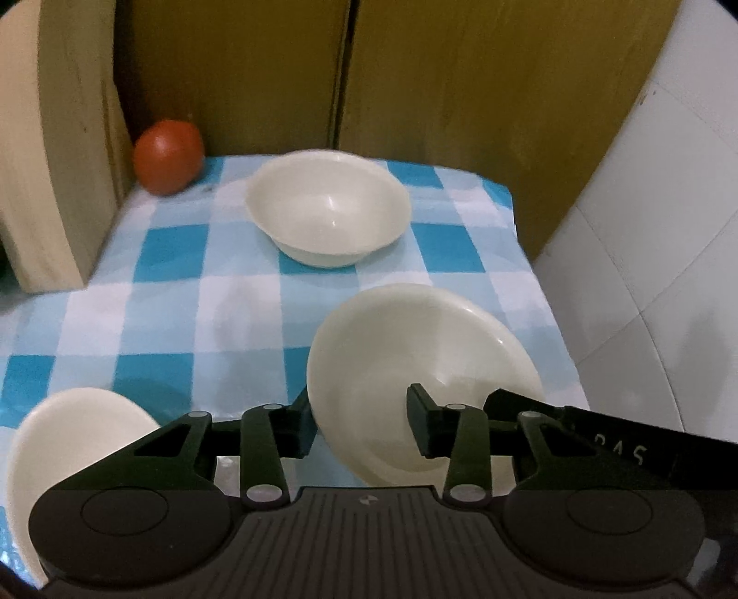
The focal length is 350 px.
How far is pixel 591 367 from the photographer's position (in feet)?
1.41

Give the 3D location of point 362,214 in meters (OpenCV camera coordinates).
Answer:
(-0.005, -0.083, 0.280)

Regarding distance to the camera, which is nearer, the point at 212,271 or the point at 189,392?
the point at 189,392

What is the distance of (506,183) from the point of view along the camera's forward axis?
384mm

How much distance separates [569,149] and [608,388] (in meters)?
0.33

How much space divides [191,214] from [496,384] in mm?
271

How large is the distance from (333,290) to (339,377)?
0.383ft

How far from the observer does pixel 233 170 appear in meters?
0.30

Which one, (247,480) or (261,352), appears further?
(261,352)

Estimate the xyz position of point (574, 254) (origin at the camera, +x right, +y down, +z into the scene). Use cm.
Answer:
(32.4, -9.3, 46.5)

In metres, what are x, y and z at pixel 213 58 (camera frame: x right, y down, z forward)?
(-0.132, -0.218, 0.212)

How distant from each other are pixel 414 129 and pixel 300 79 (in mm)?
125

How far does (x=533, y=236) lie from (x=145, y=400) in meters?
0.54

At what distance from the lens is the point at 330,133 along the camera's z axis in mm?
310

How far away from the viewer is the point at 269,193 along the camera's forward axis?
0.24m

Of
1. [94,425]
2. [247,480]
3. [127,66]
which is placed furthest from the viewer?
[127,66]

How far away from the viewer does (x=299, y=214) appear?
0.27 meters

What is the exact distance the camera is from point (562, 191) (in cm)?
40.5

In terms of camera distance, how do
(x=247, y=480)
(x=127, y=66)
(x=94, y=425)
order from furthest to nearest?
(x=127, y=66) > (x=94, y=425) > (x=247, y=480)

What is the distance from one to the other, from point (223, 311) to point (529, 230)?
0.45 metres

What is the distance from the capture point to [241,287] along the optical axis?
0.802ft

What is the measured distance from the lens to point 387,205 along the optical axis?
0.26 meters
